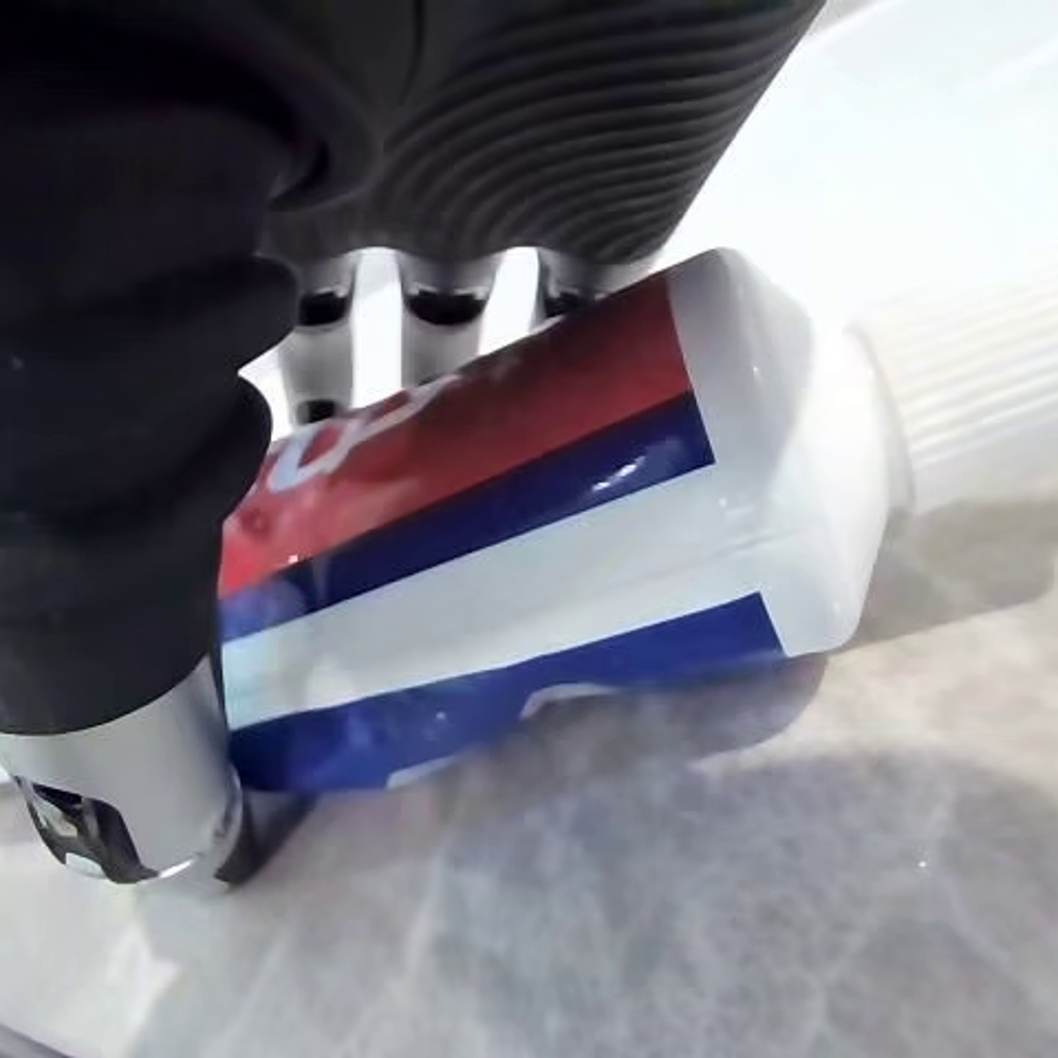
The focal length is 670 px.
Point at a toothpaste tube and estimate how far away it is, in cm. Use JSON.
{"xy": [646, 494], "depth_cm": 8.9}
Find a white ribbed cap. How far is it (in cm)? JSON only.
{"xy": [1006, 373], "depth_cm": 8.9}
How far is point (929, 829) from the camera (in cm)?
7.9
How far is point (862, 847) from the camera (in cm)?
8.1
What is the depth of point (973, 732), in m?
0.08
